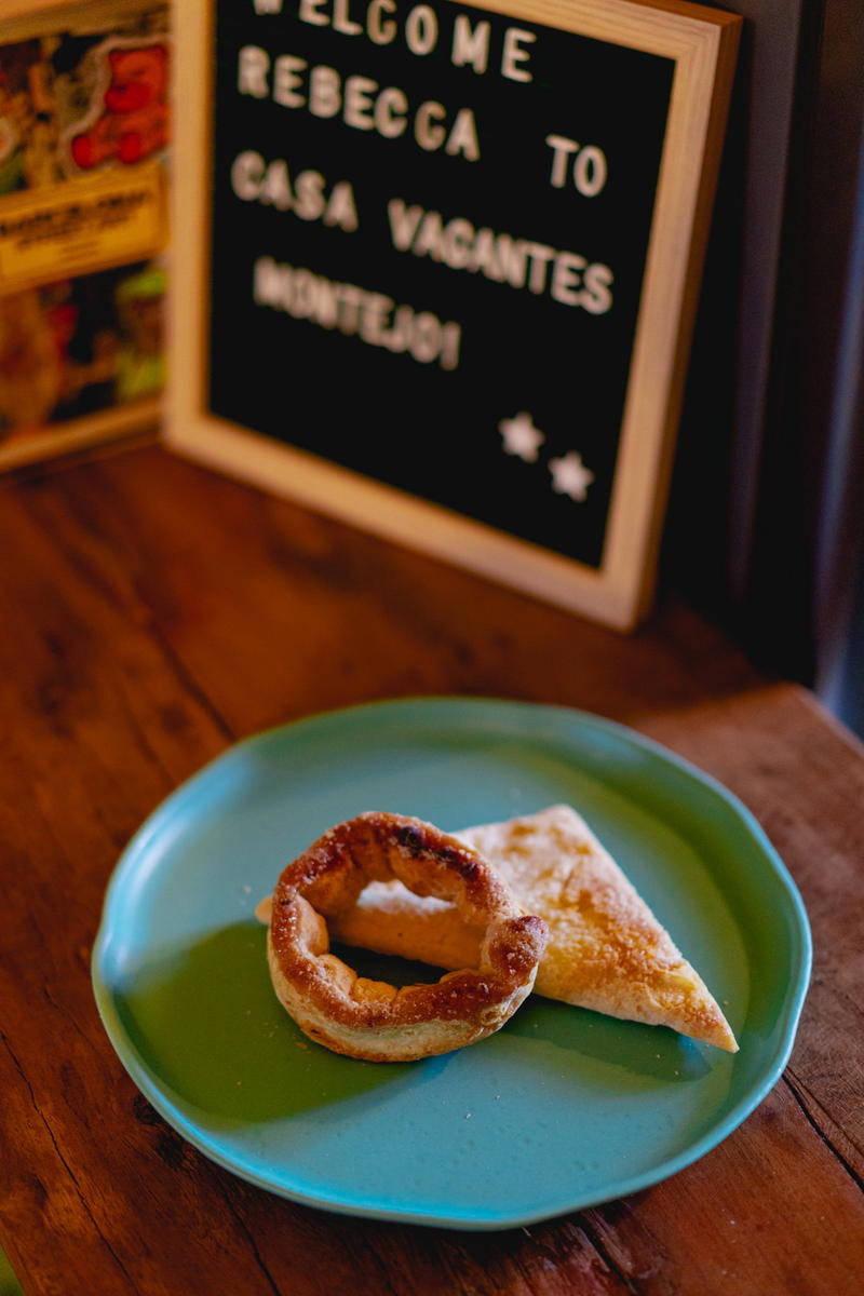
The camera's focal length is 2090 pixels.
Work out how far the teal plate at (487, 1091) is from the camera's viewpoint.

62.3 cm from the camera.

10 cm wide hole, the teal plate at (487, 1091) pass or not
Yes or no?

no

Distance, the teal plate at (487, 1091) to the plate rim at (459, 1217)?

I'd say 4.5 cm.

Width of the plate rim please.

Best guess: 21.9 cm.

